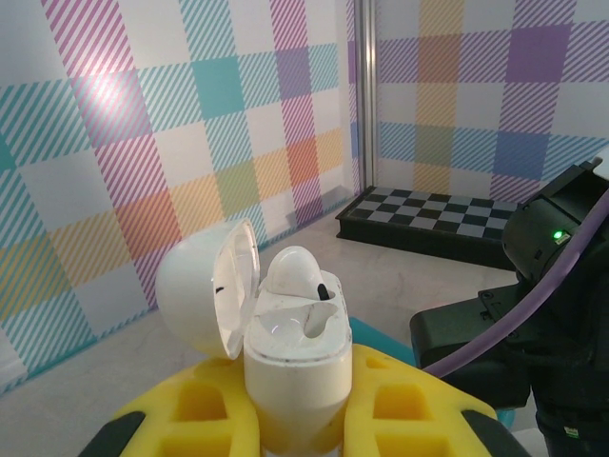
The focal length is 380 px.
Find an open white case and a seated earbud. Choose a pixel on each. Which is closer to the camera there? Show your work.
Open white case: at (295, 376), depth ≈ 5.9 cm
Seated earbud: at (293, 271), depth ≈ 8.6 cm
Comparison: 5.9 < 8.6
Closer: open white case
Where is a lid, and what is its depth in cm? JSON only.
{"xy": [205, 300], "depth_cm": 6.3}
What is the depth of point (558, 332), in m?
0.204
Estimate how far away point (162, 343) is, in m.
0.517
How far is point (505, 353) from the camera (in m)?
0.214
